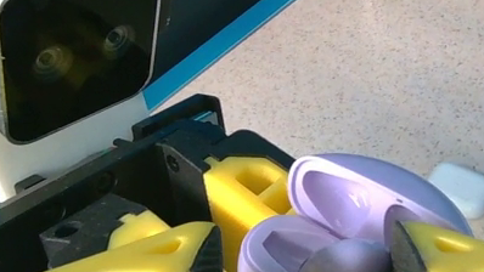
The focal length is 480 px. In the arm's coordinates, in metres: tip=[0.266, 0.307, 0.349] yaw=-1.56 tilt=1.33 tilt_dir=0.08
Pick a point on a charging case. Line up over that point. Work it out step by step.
Charging case: at (345, 197)
Going straight down, the gripper lands at: (310, 256)
Offset right in the picture ≈ 0.006 m
Offset up in the picture ≈ 0.018 m
Picture right, in the arm's axes = (cos(yaw), sin(yaw)) = (cos(-1.56), sin(-1.56)) = (0.011, -1.000)
Picture up, in the arm's axes = (-sin(yaw), cos(yaw)) = (1.000, 0.011)
Move = offset right · picture right + offset up · picture up = 0.006 · (0.011, -1.000) + 0.018 · (1.000, 0.011) = (0.018, -0.006) m
Goal = tip + move = (0.266, 0.307) + (0.018, -0.006) = (0.284, 0.301) m
Length of the move = √(0.018² + (-0.006)²) = 0.019 m
Lined up to begin with (within 0.02 m)? 0.019 < 0.02, so yes
